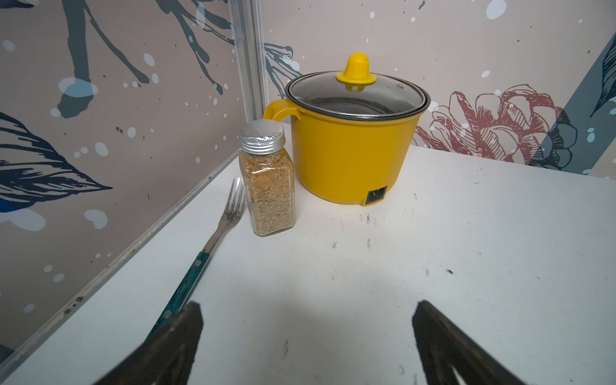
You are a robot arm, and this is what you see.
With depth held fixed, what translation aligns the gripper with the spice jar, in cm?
Go 3.6 centimetres to the left and 0.1 centimetres up.

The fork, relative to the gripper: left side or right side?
Looks like left.

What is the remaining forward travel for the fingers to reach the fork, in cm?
Estimated 13.3 centimetres.

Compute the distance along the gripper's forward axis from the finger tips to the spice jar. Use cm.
12.5 centimetres along the approach axis.

